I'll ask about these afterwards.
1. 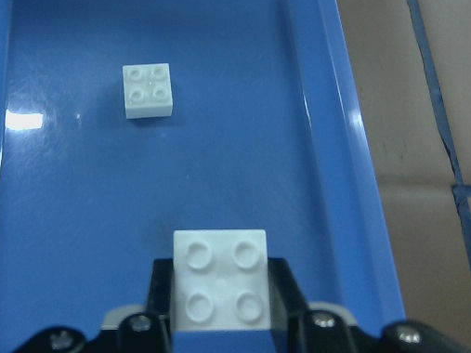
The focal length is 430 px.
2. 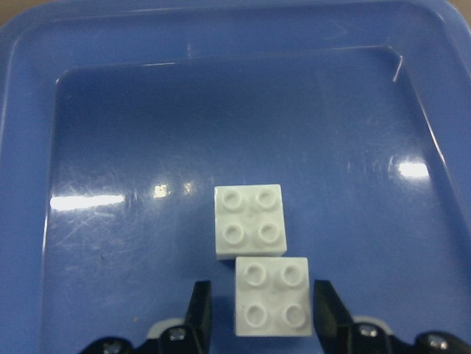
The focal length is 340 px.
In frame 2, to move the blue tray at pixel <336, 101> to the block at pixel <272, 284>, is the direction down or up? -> Down
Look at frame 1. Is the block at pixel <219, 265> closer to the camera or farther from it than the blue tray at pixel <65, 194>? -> Closer
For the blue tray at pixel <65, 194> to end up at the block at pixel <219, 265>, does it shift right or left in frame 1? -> Right
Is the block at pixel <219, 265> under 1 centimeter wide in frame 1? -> No
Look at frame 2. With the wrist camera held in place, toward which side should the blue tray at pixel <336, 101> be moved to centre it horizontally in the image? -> Left
